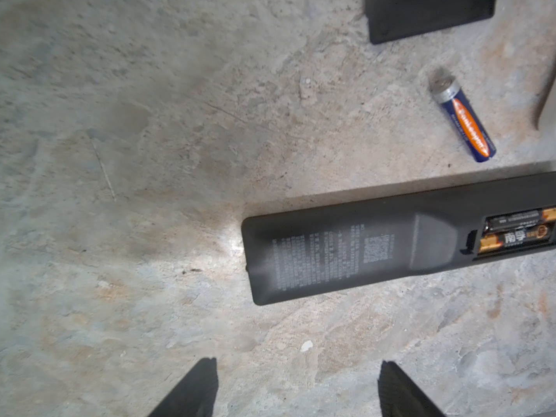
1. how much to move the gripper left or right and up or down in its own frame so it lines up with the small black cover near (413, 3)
right: 1.8 inches, up: 4.4 inches
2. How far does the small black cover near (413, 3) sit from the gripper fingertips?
5.4 inches
